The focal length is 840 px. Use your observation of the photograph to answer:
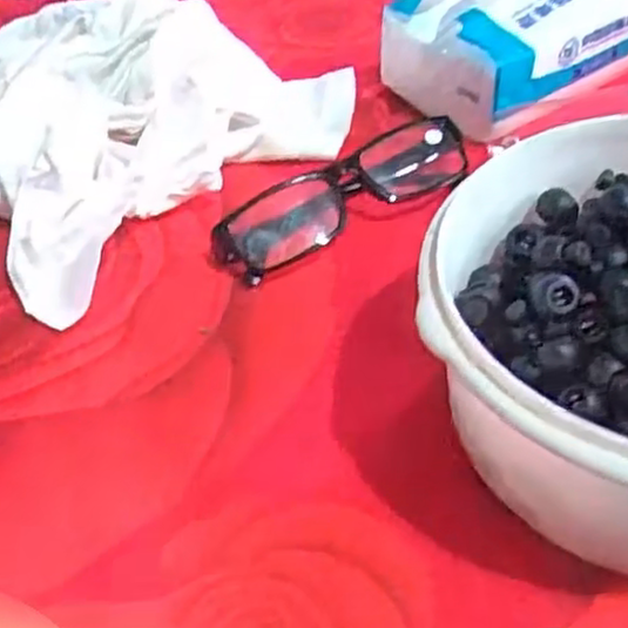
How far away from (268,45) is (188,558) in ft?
1.198

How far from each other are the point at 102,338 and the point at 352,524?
5.48 inches

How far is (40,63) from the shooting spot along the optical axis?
1.529ft

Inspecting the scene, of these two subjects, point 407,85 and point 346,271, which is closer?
point 346,271

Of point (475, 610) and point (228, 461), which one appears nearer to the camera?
point (475, 610)

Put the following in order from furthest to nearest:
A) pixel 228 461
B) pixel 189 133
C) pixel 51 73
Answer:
pixel 51 73, pixel 189 133, pixel 228 461

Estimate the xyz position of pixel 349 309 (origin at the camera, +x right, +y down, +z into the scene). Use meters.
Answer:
(0.015, -0.002, 0.367)

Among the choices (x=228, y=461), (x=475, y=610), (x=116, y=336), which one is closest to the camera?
(x=475, y=610)

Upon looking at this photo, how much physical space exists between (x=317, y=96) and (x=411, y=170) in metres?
0.089

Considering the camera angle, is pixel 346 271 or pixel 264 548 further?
pixel 346 271

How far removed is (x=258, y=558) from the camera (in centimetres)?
28.8

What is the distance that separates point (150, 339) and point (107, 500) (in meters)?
0.078

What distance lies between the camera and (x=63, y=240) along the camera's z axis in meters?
0.392

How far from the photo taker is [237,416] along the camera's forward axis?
33.3 cm

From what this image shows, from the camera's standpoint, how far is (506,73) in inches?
16.42

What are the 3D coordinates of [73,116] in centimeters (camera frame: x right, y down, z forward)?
(-12.3, -10.1, 42.1)

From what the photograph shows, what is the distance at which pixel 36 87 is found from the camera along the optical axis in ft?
1.467

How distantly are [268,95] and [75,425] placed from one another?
235 mm

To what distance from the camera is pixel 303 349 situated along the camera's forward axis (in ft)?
1.163

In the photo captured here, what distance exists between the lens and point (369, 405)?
328mm

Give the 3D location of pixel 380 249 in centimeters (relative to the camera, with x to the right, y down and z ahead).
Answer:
(3.1, -3.0, 38.7)

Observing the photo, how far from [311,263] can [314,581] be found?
153mm

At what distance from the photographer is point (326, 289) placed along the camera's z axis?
14.75 inches
